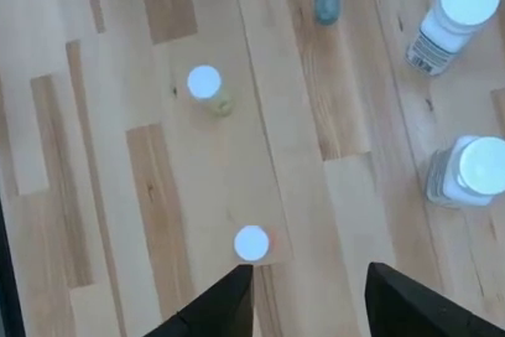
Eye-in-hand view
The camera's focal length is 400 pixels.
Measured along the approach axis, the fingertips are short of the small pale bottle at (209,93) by 23.1 centimetres.
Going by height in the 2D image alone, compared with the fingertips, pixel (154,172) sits higher.
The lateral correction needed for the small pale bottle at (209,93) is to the left.
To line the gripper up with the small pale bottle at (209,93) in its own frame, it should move 6.2 centimetres to the left and 3.4 centimetres up.
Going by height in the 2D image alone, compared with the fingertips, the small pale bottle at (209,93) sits higher.
